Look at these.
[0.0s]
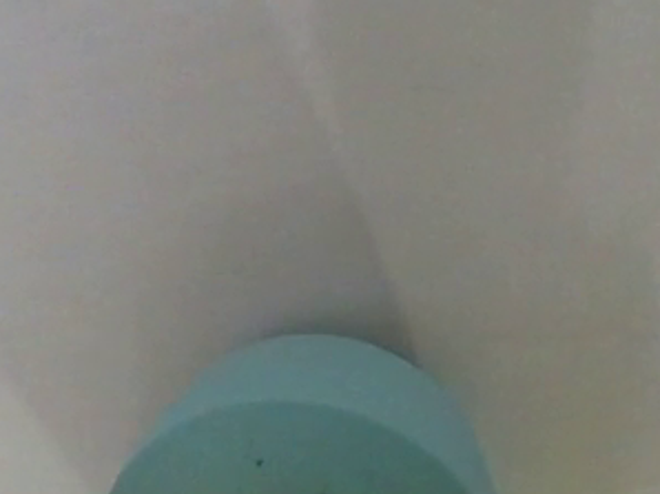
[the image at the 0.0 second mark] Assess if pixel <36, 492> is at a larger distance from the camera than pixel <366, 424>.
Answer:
yep
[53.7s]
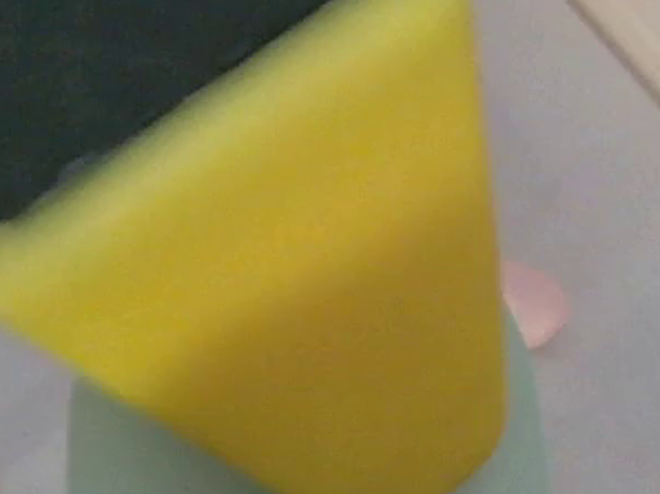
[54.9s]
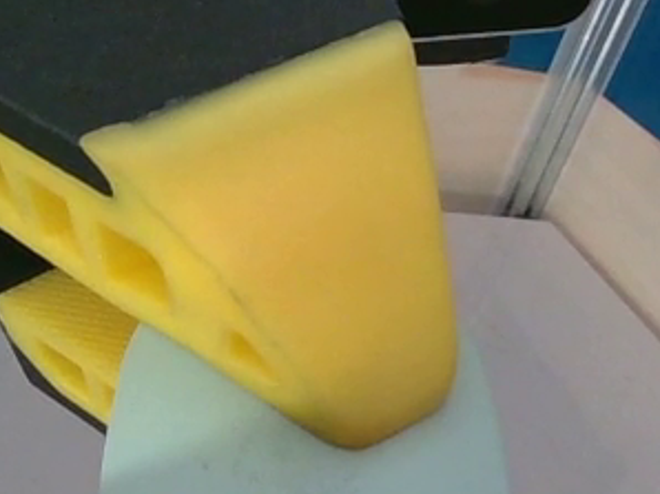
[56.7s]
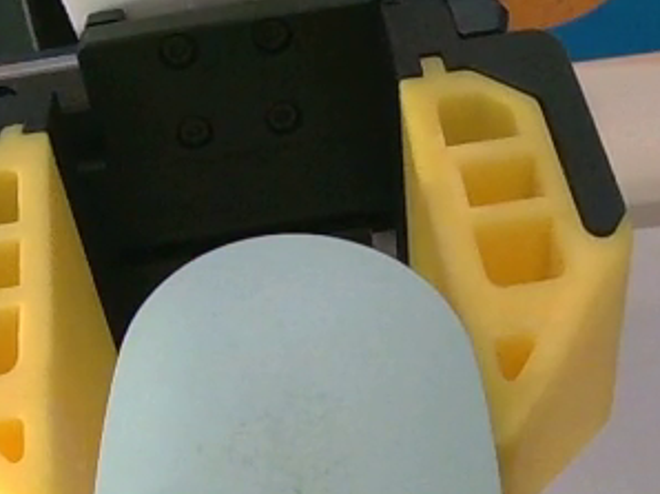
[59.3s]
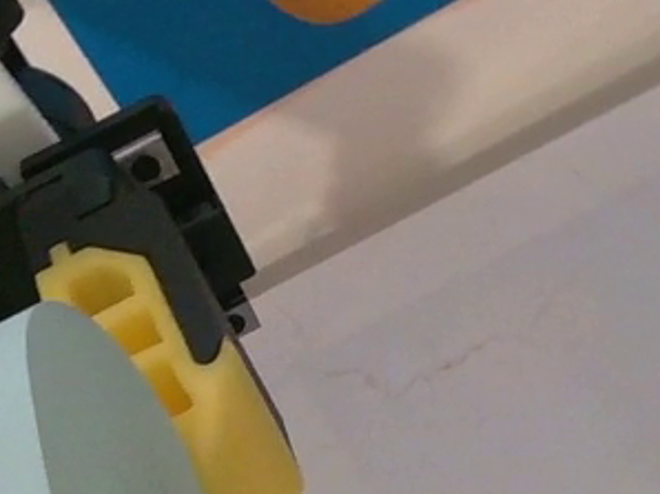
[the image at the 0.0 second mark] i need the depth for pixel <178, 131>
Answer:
96 millimeters
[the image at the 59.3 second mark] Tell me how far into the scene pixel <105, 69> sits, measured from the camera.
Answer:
706 millimeters
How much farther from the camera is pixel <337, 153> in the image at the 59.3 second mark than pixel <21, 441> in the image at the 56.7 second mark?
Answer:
678 millimeters
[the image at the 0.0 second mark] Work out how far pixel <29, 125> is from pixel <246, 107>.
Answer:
25 millimeters
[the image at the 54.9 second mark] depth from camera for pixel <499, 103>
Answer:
875 millimeters
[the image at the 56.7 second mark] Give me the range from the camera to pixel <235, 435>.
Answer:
86 millimeters
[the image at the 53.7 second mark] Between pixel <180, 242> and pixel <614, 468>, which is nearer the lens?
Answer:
pixel <180, 242>
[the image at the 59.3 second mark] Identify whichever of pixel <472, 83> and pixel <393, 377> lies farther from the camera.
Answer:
pixel <472, 83>
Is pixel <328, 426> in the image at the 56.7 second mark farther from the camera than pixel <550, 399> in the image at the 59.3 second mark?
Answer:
nope
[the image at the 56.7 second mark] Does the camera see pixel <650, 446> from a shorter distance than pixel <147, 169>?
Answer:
nope
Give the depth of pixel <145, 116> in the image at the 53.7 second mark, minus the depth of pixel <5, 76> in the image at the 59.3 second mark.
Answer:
-134 millimeters
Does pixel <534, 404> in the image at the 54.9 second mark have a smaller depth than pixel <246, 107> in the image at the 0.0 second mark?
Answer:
nope
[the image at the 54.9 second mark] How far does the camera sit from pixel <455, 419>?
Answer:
87 millimeters
